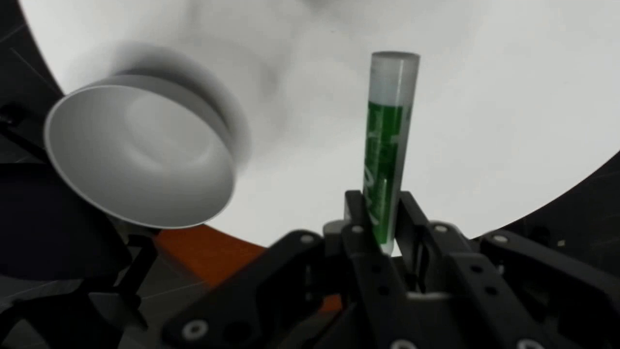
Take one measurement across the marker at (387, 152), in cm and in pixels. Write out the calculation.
True size ≈ 1.5 cm
Edge pixels: (365, 149), (405, 155)
Size in the image = √((405 − 365)² + (155 − 149)²) = 40 px
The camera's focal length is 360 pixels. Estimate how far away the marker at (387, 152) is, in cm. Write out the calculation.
Depth = focal length × true size / size in the image = 360 × 1.5 / 40 = 13.5 cm
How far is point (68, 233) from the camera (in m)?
0.99
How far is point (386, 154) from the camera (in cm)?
13.2
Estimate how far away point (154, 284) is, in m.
1.99
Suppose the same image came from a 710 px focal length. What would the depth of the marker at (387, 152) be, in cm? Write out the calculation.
Depth = focal length × true size / size in the image = 710 × 1.5 / 40 = 26.6 cm
